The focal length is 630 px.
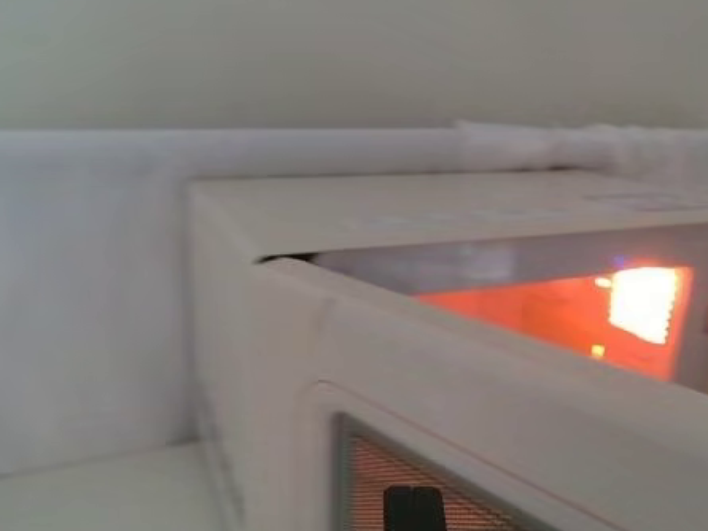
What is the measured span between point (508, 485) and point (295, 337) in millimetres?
117

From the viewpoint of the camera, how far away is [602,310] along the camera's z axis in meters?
0.519

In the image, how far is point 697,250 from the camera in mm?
424

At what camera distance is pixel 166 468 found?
56.8 centimetres

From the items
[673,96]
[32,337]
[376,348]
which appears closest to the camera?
[376,348]

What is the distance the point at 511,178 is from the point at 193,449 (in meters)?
0.397

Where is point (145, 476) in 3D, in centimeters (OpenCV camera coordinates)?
(-18.4, 18.7, 55.8)

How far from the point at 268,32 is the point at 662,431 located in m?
0.596

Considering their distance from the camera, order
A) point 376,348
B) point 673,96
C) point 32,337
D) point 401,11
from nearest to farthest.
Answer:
point 376,348
point 32,337
point 401,11
point 673,96

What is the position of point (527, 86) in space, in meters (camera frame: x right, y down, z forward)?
(0.224, -0.231, 0.812)

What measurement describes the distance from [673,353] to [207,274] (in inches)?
13.47

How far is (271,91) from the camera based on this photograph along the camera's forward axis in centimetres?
67.2

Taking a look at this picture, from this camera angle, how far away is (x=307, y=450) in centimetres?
28.8

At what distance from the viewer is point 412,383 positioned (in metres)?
0.229

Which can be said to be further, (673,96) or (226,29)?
(673,96)

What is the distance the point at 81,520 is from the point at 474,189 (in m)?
0.413

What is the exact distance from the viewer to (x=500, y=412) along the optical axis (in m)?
0.200

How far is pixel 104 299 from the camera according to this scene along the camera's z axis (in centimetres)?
54.5

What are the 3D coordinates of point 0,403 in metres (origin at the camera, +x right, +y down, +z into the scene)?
(-0.299, 0.117, 0.538)

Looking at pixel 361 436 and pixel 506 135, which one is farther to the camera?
pixel 506 135

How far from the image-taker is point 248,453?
14.17 inches

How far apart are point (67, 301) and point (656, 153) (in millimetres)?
652

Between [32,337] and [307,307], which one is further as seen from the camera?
[32,337]
